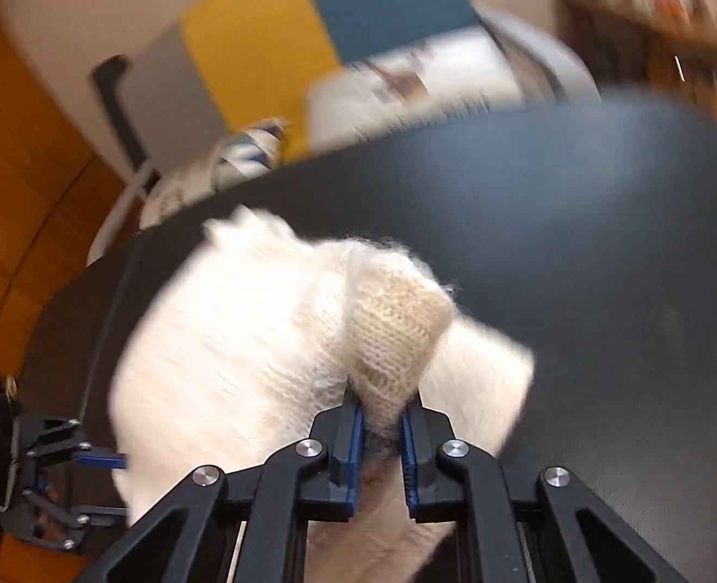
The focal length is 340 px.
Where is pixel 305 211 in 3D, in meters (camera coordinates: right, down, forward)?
(-0.056, -0.083, 0.339)

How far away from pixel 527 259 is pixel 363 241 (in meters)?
0.134

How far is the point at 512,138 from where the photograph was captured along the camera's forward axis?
0.288 meters

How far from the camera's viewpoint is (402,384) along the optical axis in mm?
100

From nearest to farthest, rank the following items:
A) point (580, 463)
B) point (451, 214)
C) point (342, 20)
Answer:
point (580, 463) < point (451, 214) < point (342, 20)

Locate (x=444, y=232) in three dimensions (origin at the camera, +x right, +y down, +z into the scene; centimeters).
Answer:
(6.7, -4.6, 25.3)

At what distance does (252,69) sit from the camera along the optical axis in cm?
77.4

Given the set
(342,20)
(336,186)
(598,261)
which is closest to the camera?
(598,261)

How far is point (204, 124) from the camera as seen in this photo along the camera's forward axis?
901 millimetres

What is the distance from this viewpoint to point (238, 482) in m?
0.067

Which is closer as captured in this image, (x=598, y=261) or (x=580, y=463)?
(x=580, y=463)

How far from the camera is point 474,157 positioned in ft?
0.954

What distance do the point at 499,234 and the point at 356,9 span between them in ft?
2.655

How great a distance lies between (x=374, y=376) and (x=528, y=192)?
223mm

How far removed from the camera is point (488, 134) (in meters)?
0.303

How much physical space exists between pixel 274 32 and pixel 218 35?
0.178 m

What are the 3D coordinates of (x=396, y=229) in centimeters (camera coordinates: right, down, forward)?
(3.1, -5.1, 27.4)

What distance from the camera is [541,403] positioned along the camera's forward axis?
15.9cm

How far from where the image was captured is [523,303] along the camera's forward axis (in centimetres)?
19.6

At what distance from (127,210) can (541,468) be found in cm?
126.3

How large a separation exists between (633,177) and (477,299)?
190 millimetres

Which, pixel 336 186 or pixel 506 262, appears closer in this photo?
pixel 506 262
